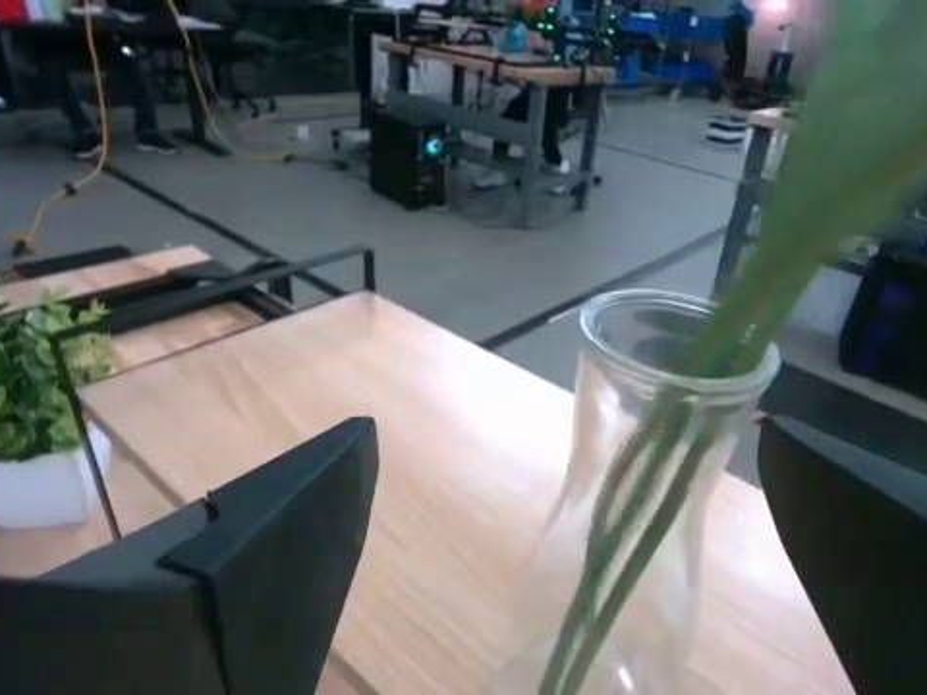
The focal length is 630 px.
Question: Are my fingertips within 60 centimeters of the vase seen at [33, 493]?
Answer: yes

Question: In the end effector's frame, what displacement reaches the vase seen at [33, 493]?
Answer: 32.6 centimeters to the left; 17.6 centimeters down; 24.3 centimeters forward

